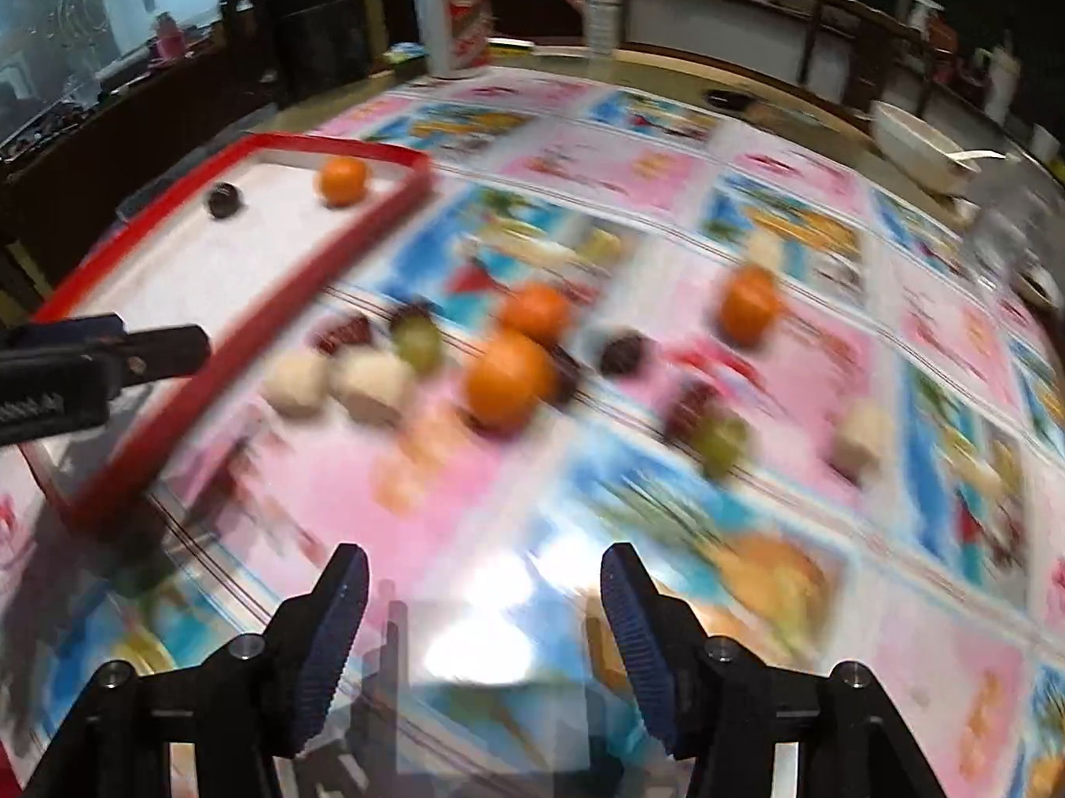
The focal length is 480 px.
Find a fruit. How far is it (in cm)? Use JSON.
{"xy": [511, 378], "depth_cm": 17.0}
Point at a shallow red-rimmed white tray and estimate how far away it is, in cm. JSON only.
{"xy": [240, 275], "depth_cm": 26.2}
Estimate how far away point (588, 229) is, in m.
0.266
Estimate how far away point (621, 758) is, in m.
0.126
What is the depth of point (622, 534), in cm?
16.9
